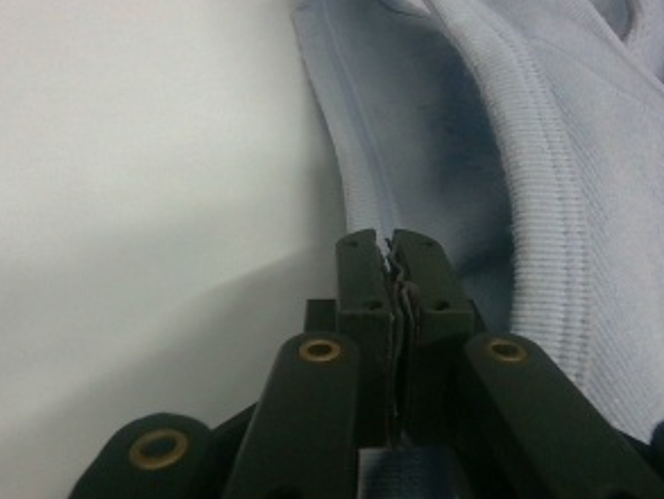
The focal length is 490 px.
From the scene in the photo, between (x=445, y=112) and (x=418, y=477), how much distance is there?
0.121 meters

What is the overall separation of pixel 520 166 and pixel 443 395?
0.164 feet

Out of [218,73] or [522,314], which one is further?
[218,73]

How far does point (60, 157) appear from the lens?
0.437ft

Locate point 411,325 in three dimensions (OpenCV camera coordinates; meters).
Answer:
(0.013, 0.013, 0.083)

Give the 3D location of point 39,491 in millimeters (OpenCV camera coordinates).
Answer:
(-60, 49, 100)

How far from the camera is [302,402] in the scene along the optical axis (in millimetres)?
63

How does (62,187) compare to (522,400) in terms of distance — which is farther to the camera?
(62,187)

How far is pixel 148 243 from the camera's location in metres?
0.128

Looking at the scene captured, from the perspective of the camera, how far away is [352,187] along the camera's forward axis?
0.140m

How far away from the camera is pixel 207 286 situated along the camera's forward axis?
0.126 metres

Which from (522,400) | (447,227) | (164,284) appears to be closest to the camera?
(522,400)

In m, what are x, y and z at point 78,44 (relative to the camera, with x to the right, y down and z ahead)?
(-0.078, -0.063, 0.151)

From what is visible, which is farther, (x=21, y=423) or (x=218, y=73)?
(x=218, y=73)

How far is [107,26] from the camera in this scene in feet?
0.514

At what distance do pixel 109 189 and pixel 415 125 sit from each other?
0.098 meters

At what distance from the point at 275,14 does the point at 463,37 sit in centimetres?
7.8

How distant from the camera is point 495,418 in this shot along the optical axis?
2.46 inches

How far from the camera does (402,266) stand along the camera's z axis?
97mm

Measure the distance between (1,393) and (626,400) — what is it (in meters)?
0.129

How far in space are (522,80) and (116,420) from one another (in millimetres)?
122

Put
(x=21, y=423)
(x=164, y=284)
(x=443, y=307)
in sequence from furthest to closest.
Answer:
(x=164, y=284) → (x=21, y=423) → (x=443, y=307)

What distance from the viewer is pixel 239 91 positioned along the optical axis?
0.157 meters
